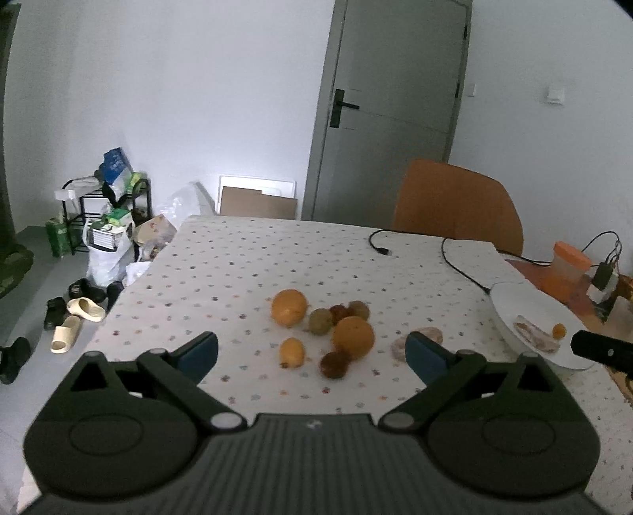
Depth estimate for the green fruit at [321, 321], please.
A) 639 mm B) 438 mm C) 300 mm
C) 300 mm

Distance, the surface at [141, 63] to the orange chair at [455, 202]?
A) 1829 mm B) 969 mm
A) 1829 mm

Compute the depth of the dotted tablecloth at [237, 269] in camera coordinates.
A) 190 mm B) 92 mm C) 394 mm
C) 394 mm

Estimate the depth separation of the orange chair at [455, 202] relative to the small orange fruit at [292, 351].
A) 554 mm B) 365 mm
A) 554 mm

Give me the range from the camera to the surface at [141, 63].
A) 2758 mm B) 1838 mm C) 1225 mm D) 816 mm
C) 1225 mm

